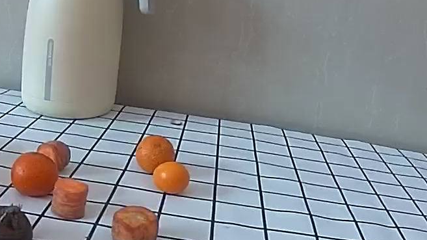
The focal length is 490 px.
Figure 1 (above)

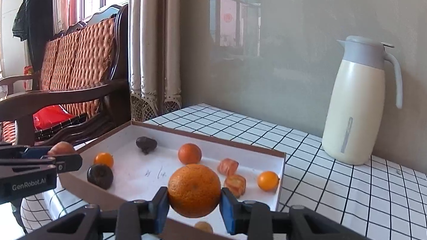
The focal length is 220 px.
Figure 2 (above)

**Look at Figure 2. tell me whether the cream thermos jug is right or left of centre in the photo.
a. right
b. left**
a.

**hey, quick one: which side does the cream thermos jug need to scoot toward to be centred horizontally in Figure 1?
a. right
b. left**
a.

